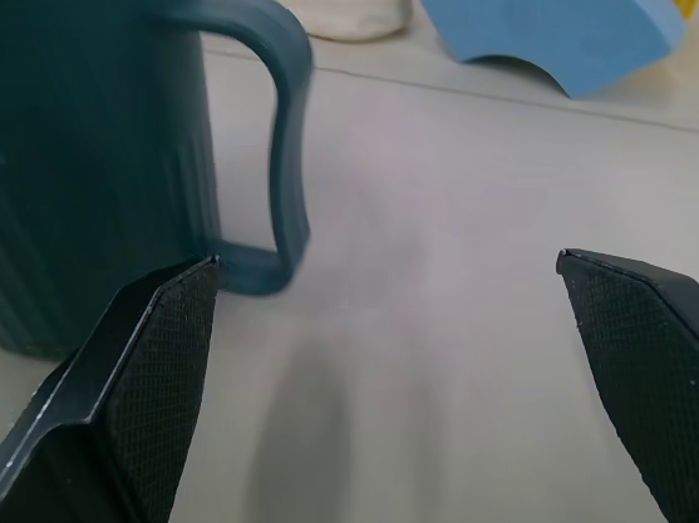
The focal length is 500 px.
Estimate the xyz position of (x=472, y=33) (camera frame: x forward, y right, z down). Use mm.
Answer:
(271, 68, -127)

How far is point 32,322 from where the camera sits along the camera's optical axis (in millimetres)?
119

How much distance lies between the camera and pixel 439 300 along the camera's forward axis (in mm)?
158

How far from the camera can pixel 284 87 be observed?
103 mm

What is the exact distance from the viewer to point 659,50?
235 mm

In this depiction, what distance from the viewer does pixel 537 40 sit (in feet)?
0.843

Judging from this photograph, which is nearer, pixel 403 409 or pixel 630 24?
pixel 403 409

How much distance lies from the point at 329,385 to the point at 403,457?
0.027 metres

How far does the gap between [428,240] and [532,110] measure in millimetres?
137

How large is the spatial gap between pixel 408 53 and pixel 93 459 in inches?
11.28

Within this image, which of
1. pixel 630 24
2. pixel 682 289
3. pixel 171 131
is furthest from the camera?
pixel 630 24

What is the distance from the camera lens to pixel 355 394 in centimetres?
13.5

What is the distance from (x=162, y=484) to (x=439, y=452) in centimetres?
7.7

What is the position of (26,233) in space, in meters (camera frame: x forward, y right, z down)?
(0.098, -0.066, -0.006)

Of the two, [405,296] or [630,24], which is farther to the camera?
[630,24]

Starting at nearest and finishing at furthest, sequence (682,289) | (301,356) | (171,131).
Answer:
1. (682,289)
2. (171,131)
3. (301,356)

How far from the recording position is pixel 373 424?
0.423 feet

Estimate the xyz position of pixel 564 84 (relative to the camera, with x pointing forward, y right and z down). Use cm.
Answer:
(26.4, 11.6, -9.5)

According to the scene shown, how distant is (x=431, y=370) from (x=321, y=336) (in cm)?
3.3

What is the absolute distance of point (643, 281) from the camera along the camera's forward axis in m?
0.076

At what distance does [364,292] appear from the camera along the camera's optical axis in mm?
159

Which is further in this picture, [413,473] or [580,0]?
[580,0]

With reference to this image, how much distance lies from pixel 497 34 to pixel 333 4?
95 millimetres
